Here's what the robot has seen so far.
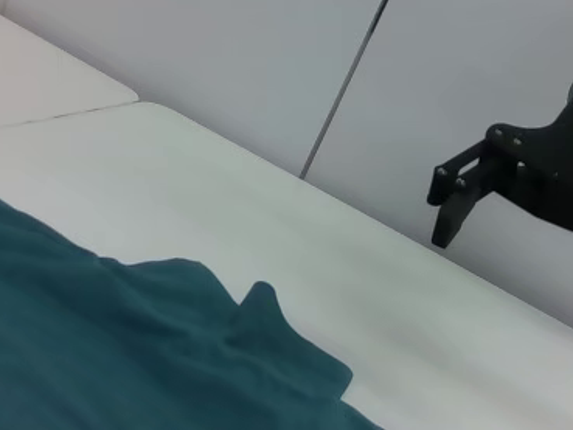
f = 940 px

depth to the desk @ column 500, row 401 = 67.0cm
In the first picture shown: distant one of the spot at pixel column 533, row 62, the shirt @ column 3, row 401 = the spot at pixel column 533, row 62
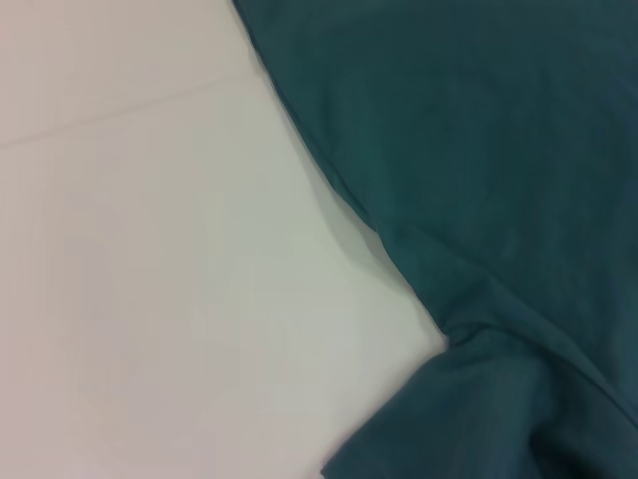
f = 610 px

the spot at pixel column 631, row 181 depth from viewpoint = 27.7cm
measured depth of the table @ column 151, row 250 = 27.1cm
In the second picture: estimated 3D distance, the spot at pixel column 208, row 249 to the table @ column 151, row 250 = 2.6cm
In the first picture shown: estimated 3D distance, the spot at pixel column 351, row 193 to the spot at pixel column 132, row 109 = 22.8cm
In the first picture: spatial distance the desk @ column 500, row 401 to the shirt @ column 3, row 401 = 36.8cm
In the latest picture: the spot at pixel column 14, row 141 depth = 30.3cm
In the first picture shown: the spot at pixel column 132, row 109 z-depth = 91.5cm
